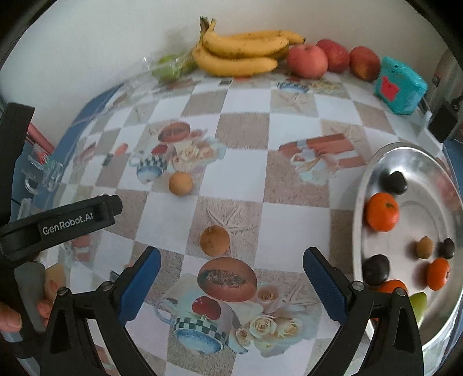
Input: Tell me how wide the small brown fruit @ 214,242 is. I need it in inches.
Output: 1.0 inches
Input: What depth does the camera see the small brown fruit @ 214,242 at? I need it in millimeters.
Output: 139 millimeters
